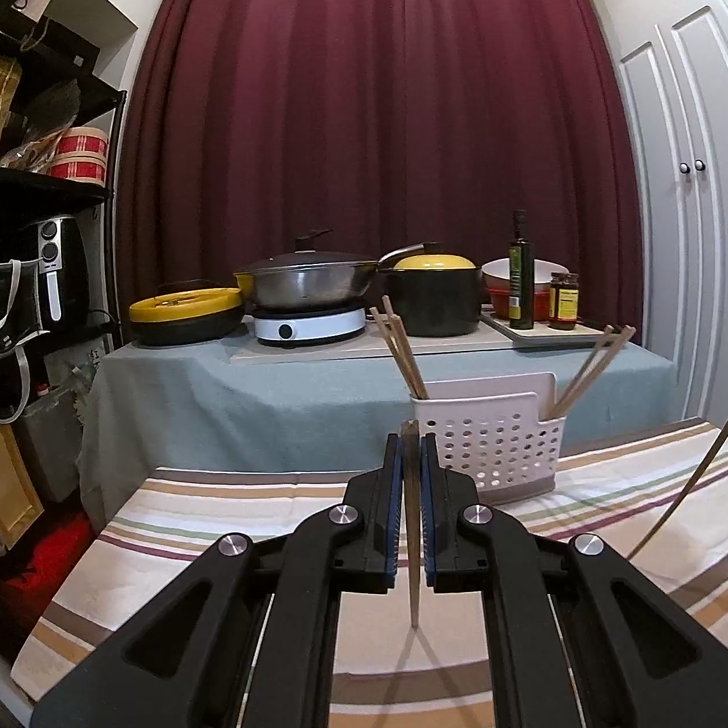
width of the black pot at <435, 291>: 20 centimeters
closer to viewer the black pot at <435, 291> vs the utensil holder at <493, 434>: the utensil holder
